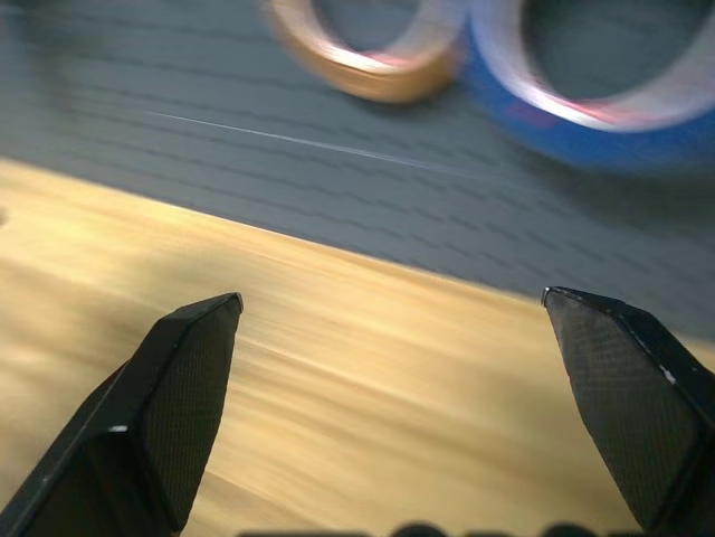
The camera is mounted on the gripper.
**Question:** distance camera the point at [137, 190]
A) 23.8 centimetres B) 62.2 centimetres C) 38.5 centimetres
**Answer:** C) 38.5 centimetres

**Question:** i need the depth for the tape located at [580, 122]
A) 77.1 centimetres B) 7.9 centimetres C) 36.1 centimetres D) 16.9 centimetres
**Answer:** D) 16.9 centimetres

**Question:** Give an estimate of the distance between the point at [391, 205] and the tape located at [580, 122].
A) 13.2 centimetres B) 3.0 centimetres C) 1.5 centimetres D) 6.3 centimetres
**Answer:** A) 13.2 centimetres

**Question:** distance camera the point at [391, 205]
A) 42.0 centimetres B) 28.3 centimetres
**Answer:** B) 28.3 centimetres

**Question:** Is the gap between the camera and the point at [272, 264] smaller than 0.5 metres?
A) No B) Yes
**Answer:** B) Yes

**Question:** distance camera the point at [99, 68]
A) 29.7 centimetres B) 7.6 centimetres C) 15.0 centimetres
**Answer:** A) 29.7 centimetres

